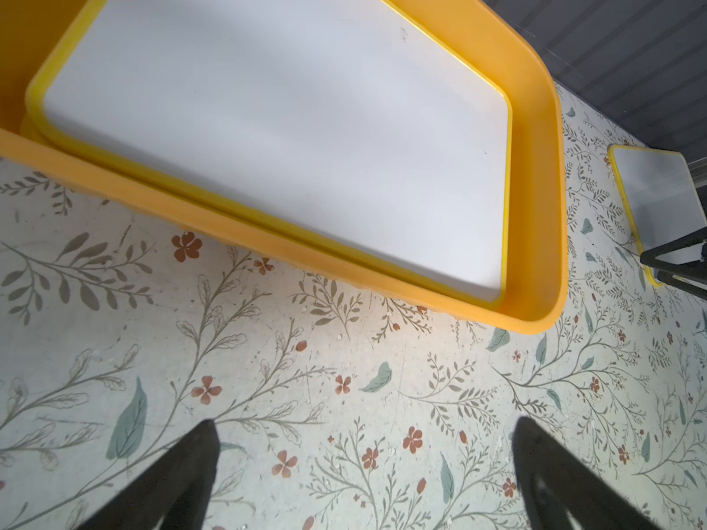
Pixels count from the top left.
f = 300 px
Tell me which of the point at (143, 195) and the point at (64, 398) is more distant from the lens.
The point at (64, 398).
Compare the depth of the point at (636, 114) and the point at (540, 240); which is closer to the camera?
The point at (540, 240).
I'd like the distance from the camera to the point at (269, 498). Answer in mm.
174 millimeters.
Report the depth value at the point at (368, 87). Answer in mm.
221 millimeters.
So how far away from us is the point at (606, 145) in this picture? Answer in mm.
448 millimeters.
